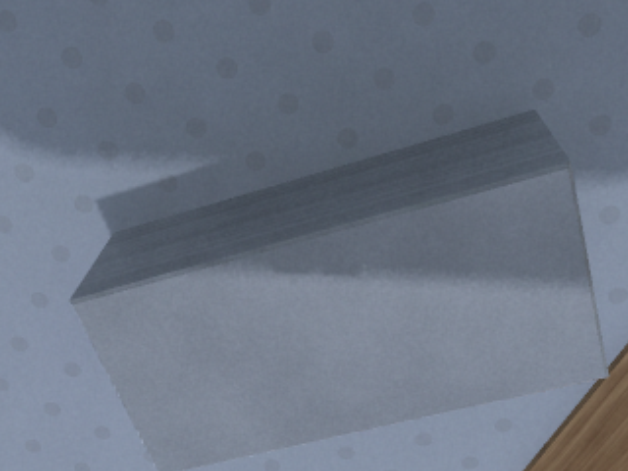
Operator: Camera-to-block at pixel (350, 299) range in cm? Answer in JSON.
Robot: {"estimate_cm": 17.2}
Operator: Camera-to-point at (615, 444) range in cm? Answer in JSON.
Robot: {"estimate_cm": 22.7}
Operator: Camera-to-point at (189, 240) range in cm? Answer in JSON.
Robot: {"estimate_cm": 18.7}
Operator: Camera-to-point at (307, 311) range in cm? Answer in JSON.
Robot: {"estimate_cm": 17.4}
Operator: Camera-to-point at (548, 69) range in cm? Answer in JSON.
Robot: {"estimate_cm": 19.1}
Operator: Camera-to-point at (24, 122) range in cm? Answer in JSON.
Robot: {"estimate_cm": 20.1}
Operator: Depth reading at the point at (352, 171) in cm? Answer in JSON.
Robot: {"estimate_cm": 19.5}
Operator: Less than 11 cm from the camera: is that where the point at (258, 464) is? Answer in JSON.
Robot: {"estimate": false}
